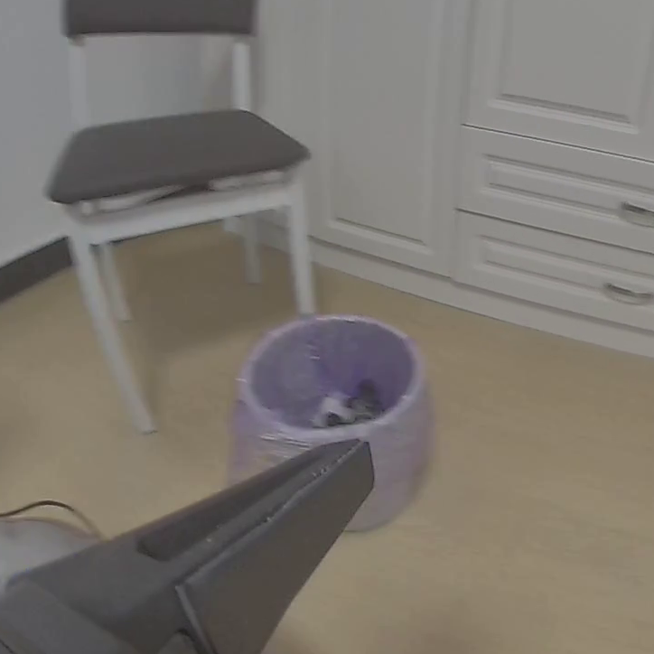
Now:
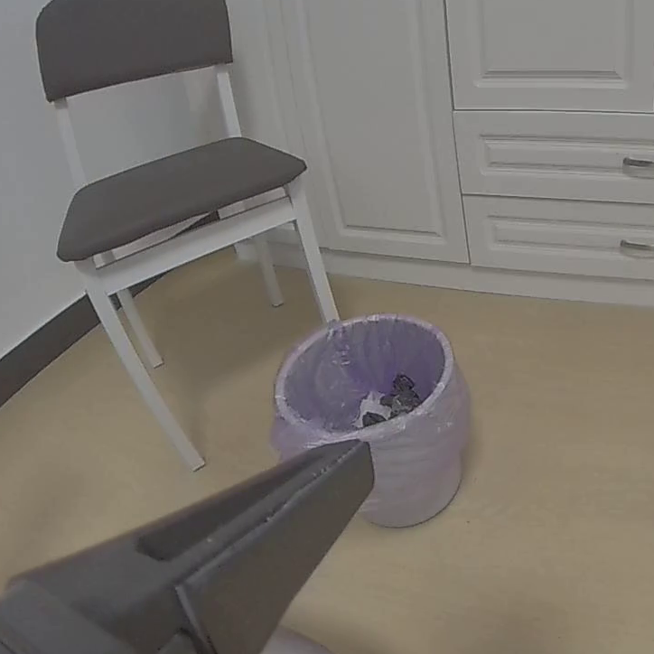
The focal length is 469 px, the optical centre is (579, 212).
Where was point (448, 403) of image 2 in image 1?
[412, 417]
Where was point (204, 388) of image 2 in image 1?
[167, 354]
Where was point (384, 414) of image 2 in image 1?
[345, 416]
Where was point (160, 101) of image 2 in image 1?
[175, 60]
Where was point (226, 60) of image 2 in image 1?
[248, 32]
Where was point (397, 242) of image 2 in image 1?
[384, 244]
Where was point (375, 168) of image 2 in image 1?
[375, 168]
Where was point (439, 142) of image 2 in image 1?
[443, 154]
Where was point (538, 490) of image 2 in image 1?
[485, 518]
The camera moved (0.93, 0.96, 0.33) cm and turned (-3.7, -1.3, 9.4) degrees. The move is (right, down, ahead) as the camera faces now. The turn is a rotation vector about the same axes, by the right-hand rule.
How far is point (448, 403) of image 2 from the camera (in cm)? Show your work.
Same point in image 1: (412, 417)
Lens distortion: too large to triangulate
Estimated depth ≈ 51.5 cm
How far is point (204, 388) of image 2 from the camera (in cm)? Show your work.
Same point in image 1: (167, 354)
Lens distortion: too large to triangulate
Estimated depth ≈ 76.5 cm
